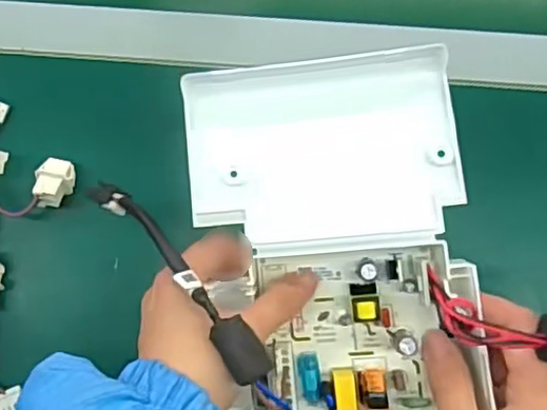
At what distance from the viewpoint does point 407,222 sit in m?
0.336

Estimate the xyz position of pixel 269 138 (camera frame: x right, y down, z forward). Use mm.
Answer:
(-3, -34, 342)

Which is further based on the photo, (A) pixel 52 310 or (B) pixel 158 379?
(A) pixel 52 310

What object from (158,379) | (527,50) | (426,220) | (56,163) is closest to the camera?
(158,379)

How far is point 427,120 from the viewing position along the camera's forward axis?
337mm

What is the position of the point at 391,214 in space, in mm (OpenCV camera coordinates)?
(56, 4, 337)

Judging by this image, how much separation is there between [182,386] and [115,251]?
0.191 meters

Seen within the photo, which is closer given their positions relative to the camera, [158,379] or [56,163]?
[158,379]

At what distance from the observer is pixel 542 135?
0.525 meters

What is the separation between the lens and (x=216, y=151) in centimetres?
33.8

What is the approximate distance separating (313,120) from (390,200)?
5.5cm

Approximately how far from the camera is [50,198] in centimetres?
44.8

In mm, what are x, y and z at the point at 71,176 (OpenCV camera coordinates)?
(-141, -20, 454)

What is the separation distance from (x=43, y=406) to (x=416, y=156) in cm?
20.6

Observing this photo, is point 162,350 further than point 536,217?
No

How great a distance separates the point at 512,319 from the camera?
34.8 centimetres

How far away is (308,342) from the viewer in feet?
1.192

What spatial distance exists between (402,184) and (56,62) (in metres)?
0.287

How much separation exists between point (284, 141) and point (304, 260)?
0.066 metres

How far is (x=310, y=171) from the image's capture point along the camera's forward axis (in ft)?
1.121

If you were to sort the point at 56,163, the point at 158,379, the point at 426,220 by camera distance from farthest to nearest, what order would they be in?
1. the point at 56,163
2. the point at 426,220
3. the point at 158,379

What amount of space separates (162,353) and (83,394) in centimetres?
4.9

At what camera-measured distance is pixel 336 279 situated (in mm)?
360
